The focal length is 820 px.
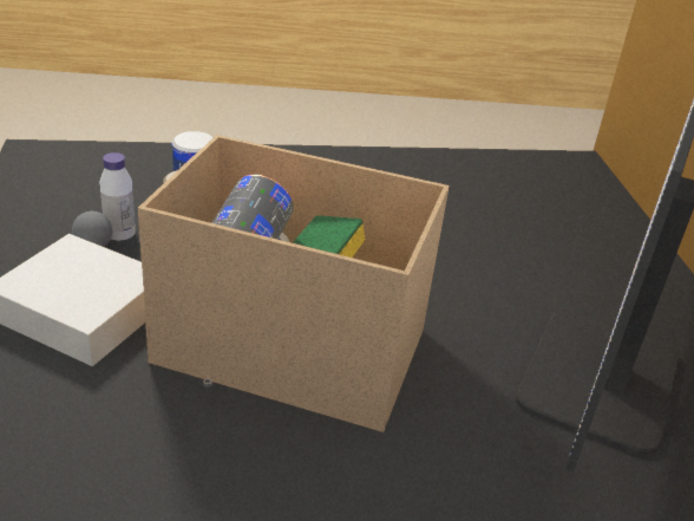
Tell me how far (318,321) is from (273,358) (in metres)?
0.085

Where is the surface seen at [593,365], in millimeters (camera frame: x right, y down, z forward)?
(312, 134, 1056)

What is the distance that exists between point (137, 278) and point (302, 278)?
11.77 inches

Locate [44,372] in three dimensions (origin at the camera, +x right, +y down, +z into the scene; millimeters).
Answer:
(-362, 134, 968)

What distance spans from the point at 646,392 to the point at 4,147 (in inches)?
43.57

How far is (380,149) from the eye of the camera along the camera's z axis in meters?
1.538

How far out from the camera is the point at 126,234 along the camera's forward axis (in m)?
1.215

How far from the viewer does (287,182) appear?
1.037 meters

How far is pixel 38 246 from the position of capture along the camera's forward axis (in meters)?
1.183

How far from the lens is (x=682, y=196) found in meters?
0.874

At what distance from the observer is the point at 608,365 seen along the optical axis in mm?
723

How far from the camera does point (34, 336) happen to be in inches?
39.75

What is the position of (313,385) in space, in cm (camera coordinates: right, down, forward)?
(-3.9, 14.3, 93.5)

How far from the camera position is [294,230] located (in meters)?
1.072

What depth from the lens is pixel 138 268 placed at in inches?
42.24

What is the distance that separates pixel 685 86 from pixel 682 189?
492 mm
